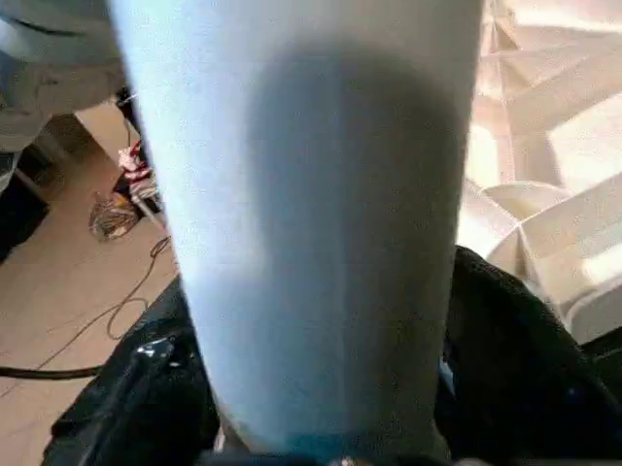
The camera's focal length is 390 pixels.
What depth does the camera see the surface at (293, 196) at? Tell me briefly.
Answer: Roughly 1.8 inches from the viewpoint.
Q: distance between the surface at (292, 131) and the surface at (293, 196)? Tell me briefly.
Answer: 0.3 inches or so.
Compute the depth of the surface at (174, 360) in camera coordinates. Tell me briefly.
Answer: The surface at (174, 360) sits about 2.5 inches away.
